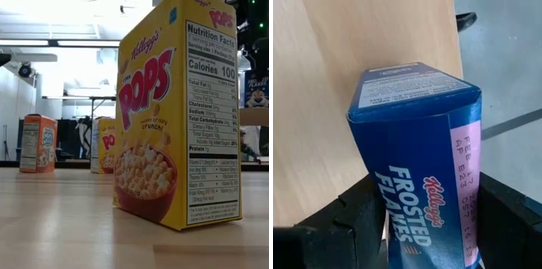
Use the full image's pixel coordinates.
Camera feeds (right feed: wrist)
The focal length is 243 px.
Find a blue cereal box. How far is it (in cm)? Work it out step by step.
Pixel: (418, 149)
Opposite edges: (365, 165), (479, 165)
Size in the image = 479 - 365 = 114 px
Physical size: about 3.6 cm
Depth = focal length * physical size / size in the image = 243 * 3.6 / 114 = 7.7 cm
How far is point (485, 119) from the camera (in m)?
1.49
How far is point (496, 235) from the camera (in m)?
0.07
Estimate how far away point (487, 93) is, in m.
1.43
